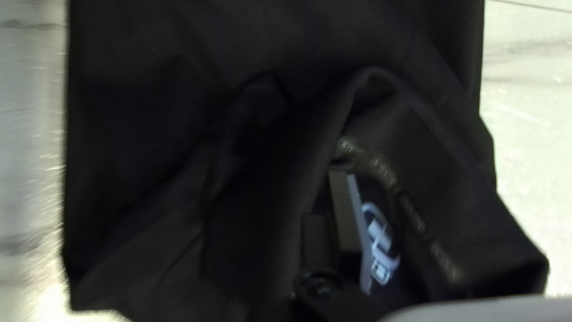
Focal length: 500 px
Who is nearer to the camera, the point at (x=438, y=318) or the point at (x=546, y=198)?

point at (x=438, y=318)

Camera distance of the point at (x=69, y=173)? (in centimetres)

28.0

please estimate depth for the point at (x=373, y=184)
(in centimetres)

26.8

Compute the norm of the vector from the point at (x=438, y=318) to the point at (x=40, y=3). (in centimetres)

28.9

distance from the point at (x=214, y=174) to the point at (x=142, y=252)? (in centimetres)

5.7

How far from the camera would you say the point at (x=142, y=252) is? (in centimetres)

26.3

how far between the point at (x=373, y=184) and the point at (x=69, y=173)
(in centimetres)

16.9

